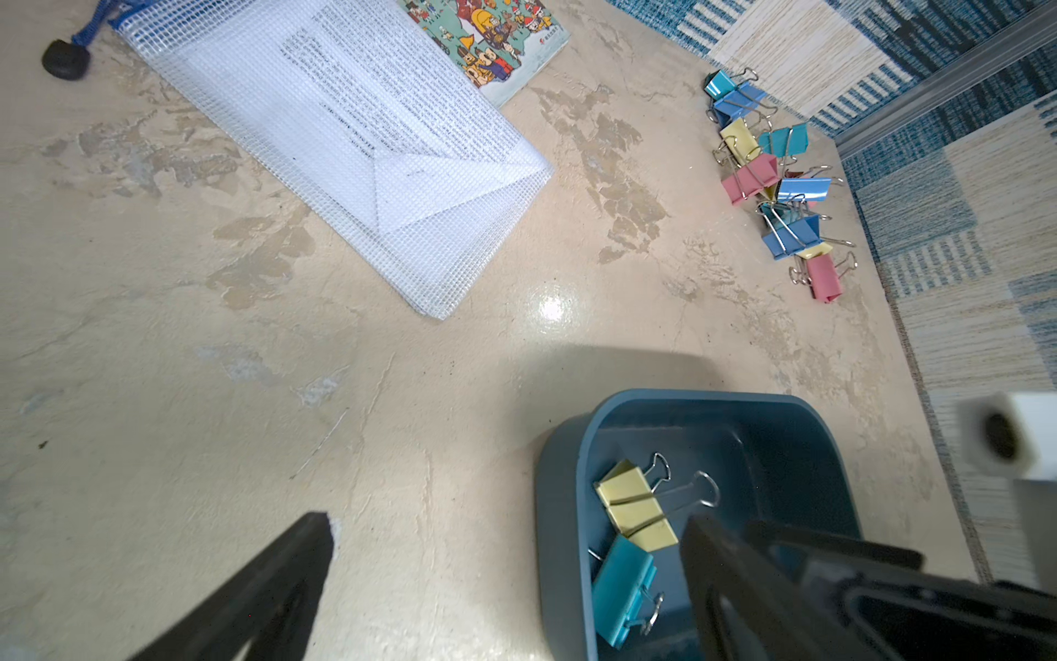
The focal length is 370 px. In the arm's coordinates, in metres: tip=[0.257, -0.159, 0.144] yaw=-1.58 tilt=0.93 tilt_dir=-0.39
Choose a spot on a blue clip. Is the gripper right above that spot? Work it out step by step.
Blue clip: pixel (622, 581)
Spot straight below the gripper: (409, 501)
Offset right in the picture ≈ 0.127 m
Offset up in the picture ≈ -0.045 m
Picture right, in the arm's axes = (cos(yaw), sin(yaw)) = (cos(-1.58), sin(-1.58)) = (-0.009, -1.000)
Picture up, in the arm's axes = (-sin(yaw), cos(yaw)) = (1.000, -0.009)
Move = offset right · picture right + offset up · picture up = 0.127 · (-0.009, -1.000) + (-0.045) · (1.000, -0.009) = (-0.046, -0.127) m
Goal = tip + move = (0.257, -0.159) + (-0.046, -0.127) = (0.211, -0.286) m
Length of the move = √((-0.046)² + (-0.127)²) = 0.135 m
Lined up (within 0.02 m)? 0.135 ≥ 0.02, so no
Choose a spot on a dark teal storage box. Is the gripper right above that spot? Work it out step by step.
Dark teal storage box: pixel (757, 442)
Spot straight below the gripper: (409, 501)
Offset right in the picture ≈ 0.287 m
Offset up in the picture ≈ 0.036 m
Picture right, in the arm's axes = (cos(yaw), sin(yaw)) = (cos(-1.58), sin(-1.58)) = (-0.009, -1.000)
Picture up, in the arm's axes = (-sin(yaw), cos(yaw)) = (1.000, -0.009)
Move = offset right · picture right + offset up · picture up = 0.287 · (-0.009, -1.000) + 0.036 · (1.000, -0.009) = (0.033, -0.287) m
Goal = tip + move = (0.257, -0.159) + (0.033, -0.287) = (0.290, -0.446) m
Length of the move = √(0.033² + (-0.287)²) = 0.289 m
Lined up (within 0.02 m)? 0.289 ≥ 0.02, so no
